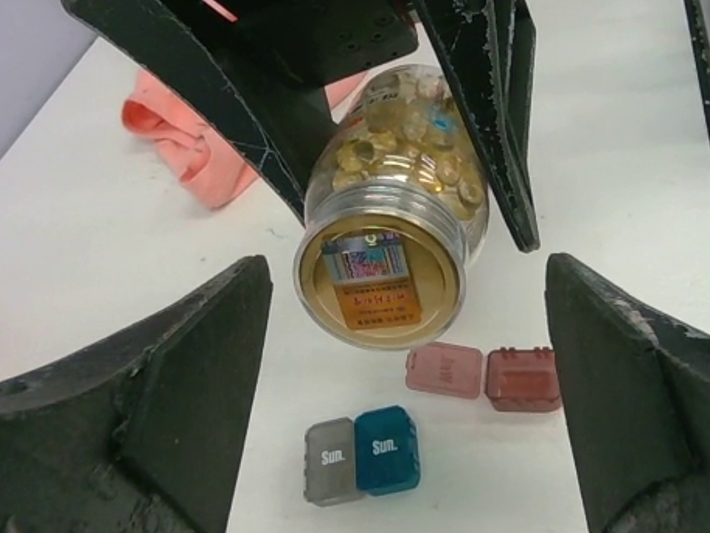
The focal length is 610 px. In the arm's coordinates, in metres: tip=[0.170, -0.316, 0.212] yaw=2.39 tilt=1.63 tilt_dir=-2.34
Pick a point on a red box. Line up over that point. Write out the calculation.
Red box: pixel (521, 383)
Going straight down, the gripper lands at: (405, 266)
Offset right in the image ≈ -0.001 m
Offset up in the image ≈ 0.050 m (measured in the arm's xy plane; from this camera angle, the point appears below the landing spot)
Image right, in the arm's axes = (cos(yaw), sin(yaw)) = (cos(2.39), sin(2.39)) = (-0.731, 0.683)
Image up, in the arm's axes = (-sin(yaw), cos(yaw)) = (-0.683, -0.731)
Move = offset right × image right + offset up × image up = -0.001 × (-0.731, 0.683) + 0.050 × (-0.683, -0.731) = (-0.033, -0.037) m
Target = tip + move = (0.170, -0.316) + (-0.033, -0.037) = (0.137, -0.353) m
Distance to move = √((-0.033)² + (-0.037)²) = 0.050 m
Lined up before the move (within 0.02 m)? 0.050 ≥ 0.02, so no
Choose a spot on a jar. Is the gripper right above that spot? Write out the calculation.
Jar: pixel (396, 201)
Going straight down, the gripper lands at: (405, 266)
Offset right in the image ≈ 0.006 m
Offset up in the image ≈ 0.003 m
Image right, in the arm's axes = (cos(yaw), sin(yaw)) = (cos(2.39), sin(2.39)) = (-0.731, 0.683)
Image up, in the arm's axes = (-sin(yaw), cos(yaw)) = (-0.683, -0.731)
Move = offset right × image right + offset up × image up = 0.006 × (-0.731, 0.683) + 0.003 × (-0.683, -0.731) = (-0.006, 0.002) m
Target = tip + move = (0.170, -0.316) + (-0.006, 0.002) = (0.164, -0.314) m
Distance to move = √((-0.006)² + 0.002²) = 0.006 m
Lined up (within 0.02 m)? 0.006 < 0.02, so yes
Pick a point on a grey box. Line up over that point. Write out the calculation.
Grey box: pixel (331, 462)
Going straight down, the gripper lands at: (405, 266)
Offset right in the image ≈ -0.101 m
Offset up in the image ≈ 0.022 m (measured in the arm's xy plane; from this camera angle, the point appears below the landing spot)
Image right, in the arm's axes = (cos(yaw), sin(yaw)) = (cos(2.39), sin(2.39)) = (-0.731, 0.683)
Image up, in the arm's axes = (-sin(yaw), cos(yaw)) = (-0.683, -0.731)
Move = offset right × image right + offset up × image up = -0.101 × (-0.731, 0.683) + 0.022 × (-0.683, -0.731) = (0.059, -0.085) m
Target = tip + move = (0.170, -0.316) + (0.059, -0.085) = (0.229, -0.401) m
Distance to move = √(0.059² + (-0.085)²) = 0.103 m
Lined up before the move (within 0.02 m)? 0.103 ≥ 0.02, so no
